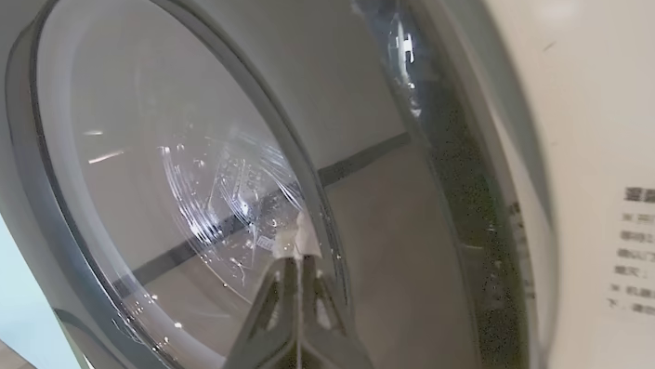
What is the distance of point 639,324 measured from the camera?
159 mm

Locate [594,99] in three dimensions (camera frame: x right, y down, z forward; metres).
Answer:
(0.078, -0.025, 0.139)

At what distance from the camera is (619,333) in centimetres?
16.4

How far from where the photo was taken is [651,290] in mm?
152

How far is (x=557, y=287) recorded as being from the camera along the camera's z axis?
0.173 meters

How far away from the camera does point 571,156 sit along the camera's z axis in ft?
0.489

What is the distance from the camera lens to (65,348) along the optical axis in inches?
23.74

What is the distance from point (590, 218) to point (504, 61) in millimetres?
59

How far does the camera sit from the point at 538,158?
158 millimetres

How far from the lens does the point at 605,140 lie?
0.142 metres

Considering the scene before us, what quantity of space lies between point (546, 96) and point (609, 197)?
3.8 centimetres

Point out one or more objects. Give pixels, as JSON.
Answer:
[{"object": "door", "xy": [154, 156]}]

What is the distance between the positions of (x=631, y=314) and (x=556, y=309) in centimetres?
2.4

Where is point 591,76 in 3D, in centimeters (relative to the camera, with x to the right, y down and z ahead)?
(7.6, -3.1, 13.7)
